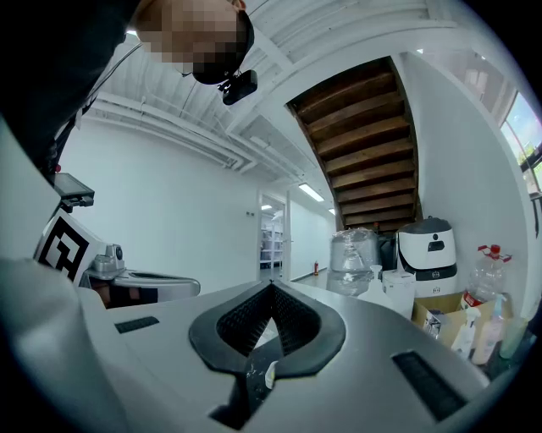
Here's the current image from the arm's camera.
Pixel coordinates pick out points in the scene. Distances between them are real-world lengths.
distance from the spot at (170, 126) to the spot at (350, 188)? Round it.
2.6 m.
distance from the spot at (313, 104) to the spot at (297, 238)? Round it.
2.8 m.
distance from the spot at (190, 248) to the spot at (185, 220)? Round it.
0.4 m.
